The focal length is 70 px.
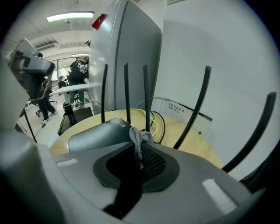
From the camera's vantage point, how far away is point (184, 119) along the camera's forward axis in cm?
31.1

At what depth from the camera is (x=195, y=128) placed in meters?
0.26

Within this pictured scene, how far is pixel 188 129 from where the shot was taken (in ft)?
0.34

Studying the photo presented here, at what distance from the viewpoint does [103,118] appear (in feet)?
0.65

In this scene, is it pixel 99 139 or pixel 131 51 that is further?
pixel 131 51

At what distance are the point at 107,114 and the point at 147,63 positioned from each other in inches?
19.89

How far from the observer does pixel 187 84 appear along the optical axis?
0.931ft

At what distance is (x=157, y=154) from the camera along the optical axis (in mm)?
65

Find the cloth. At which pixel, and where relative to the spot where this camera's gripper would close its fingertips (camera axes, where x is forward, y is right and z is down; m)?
(138, 139), offset (-0.004, 0.005, -0.005)

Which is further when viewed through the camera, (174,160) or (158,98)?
(158,98)

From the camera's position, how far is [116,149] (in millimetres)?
74

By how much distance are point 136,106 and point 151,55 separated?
487mm

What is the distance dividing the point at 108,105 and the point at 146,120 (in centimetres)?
29.8

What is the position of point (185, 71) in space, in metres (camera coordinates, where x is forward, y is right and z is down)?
(0.276, 0.240, -0.199)

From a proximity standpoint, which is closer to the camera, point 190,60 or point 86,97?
point 190,60

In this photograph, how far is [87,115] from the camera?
1.975ft

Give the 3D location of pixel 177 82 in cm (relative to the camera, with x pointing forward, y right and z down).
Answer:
(32.4, 21.6, -15.2)

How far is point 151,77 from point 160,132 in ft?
1.85
